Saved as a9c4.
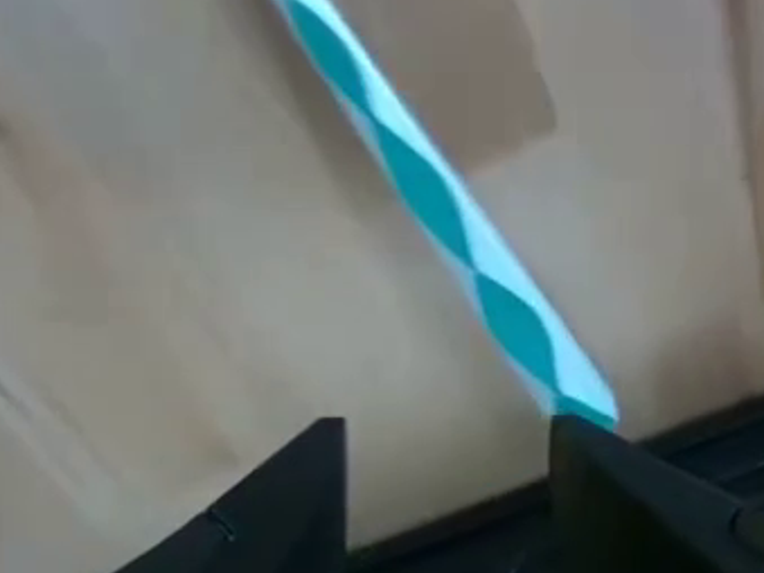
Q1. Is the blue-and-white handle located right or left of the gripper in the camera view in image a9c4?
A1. Right

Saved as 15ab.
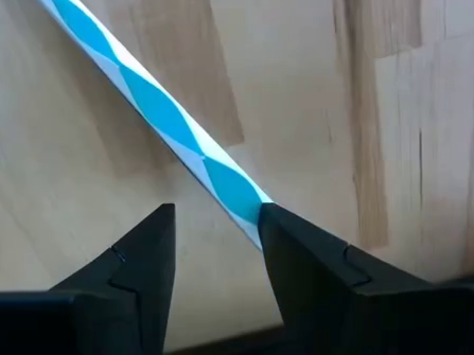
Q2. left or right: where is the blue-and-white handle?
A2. Left

